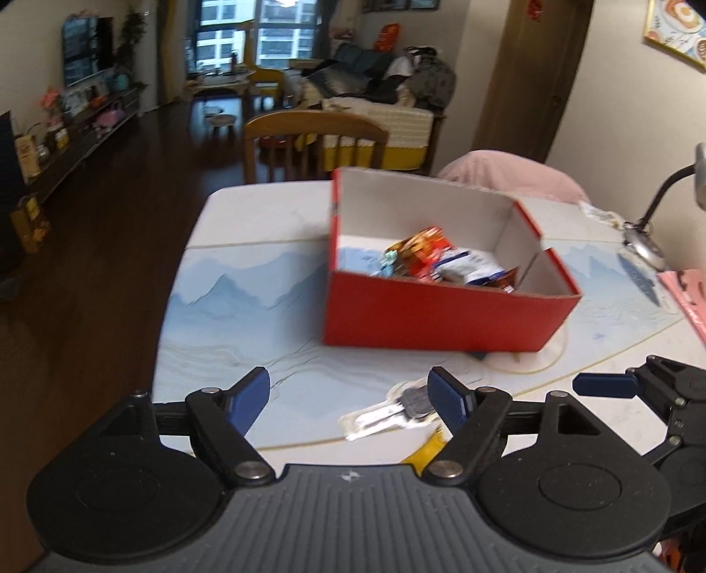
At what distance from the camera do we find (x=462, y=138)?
2.134 meters

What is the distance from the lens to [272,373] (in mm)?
316

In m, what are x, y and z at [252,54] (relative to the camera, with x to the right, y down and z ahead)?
(-1.307, -3.238, 3.458)

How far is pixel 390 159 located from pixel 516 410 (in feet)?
7.130

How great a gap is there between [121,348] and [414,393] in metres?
1.272

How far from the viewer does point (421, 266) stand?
1.402ft

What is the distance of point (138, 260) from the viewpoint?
145.7 cm

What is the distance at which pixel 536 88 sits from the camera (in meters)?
1.925

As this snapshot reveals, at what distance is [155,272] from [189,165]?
125.7 centimetres

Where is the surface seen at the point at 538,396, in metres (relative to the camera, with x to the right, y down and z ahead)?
(0.224, 0.121, 0.330)

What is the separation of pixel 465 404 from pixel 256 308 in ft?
1.021

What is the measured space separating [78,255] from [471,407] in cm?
204.8

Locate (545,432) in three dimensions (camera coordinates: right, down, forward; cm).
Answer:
(5.0, 3.5, 6.8)

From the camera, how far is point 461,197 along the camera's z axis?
0.450 meters

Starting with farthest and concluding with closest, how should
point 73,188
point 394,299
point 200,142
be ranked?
point 200,142
point 73,188
point 394,299

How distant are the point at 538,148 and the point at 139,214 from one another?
3.118 metres

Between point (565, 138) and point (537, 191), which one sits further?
point (565, 138)

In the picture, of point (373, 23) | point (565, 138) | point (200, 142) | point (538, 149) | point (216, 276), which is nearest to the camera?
point (216, 276)

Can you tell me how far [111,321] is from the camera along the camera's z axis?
117.6cm

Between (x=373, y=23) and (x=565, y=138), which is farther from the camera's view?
(x=373, y=23)

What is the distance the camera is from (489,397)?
0.092 metres

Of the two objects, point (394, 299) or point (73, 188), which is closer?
point (394, 299)

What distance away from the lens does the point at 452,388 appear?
111mm
